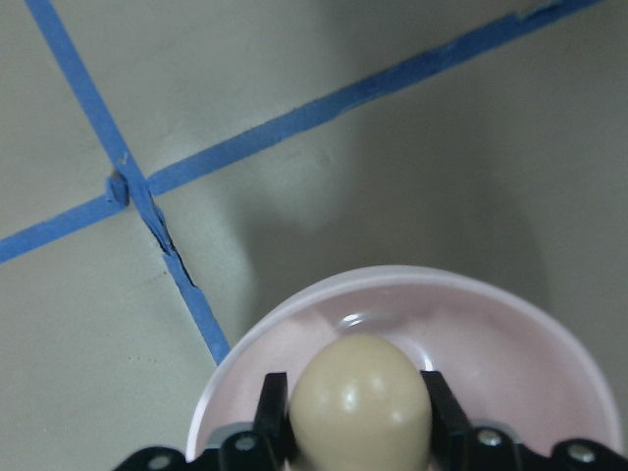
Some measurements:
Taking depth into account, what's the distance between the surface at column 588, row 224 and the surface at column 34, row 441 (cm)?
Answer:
29.6
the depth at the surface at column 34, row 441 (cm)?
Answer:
23.9
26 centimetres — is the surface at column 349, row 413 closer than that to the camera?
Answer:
yes
